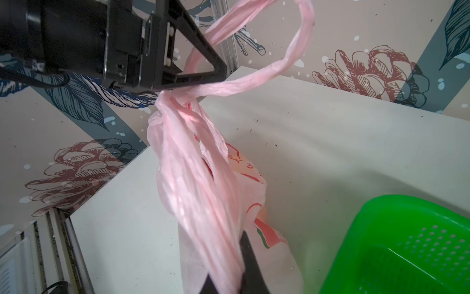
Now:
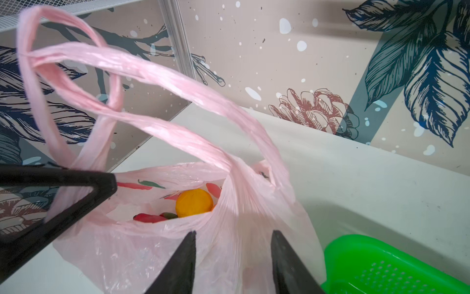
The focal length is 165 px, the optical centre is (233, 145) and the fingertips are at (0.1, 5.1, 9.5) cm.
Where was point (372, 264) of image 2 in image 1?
[421, 229]
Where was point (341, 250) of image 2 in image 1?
[381, 208]
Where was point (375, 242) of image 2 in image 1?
[428, 205]
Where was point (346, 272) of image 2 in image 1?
[386, 237]
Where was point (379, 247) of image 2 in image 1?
[431, 210]
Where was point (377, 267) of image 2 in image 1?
[427, 232]
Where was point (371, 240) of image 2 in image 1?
[422, 202]
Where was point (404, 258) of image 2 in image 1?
[465, 224]
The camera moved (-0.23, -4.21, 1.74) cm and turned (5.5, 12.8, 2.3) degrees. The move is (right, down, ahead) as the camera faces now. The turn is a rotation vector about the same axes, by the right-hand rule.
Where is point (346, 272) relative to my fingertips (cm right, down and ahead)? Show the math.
Match in image 1: (386, 237)
Lens distortion: small
Without the rotation = (386, 237) rotated by (-5.5, -12.8, -2.3) degrees = (337, 237)
Shift in y = 237 - 272 = -35 px
Pixels from centre = 237 - 145 = 92 px
Depth = (focal length * move down - pixels from centre * move ahead) / shift = (165 * (-4.21) - 92 * 1.74) / (-35) = (-694.65 - 160.08) / (-35) = -854.73 / (-35) = 24.4 cm
Right of the camera: about 16.7 cm
Down from the camera: about 17.7 cm
Offset = (right, down, depth) - fingertips = (16.7, 17.7, 24.4) - (0.1, 5.1, 9.5) = (16.6, 12.6, 14.9) cm
Is that point where the fingertips would close? no
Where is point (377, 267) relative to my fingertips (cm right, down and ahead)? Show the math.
Match in image 1: (427, 232)
Lens distortion: small, but non-square pixels can throw off triangulation
Depth by eye: about 22.9 cm
Right of the camera: about 20.0 cm
Down from the camera: about 15.8 cm
Offset = (right, down, depth) - fingertips = (20.0, 15.8, 22.9) - (0.1, 5.1, 9.5) = (19.9, 10.7, 13.4) cm
Is that point where the fingertips would close? no
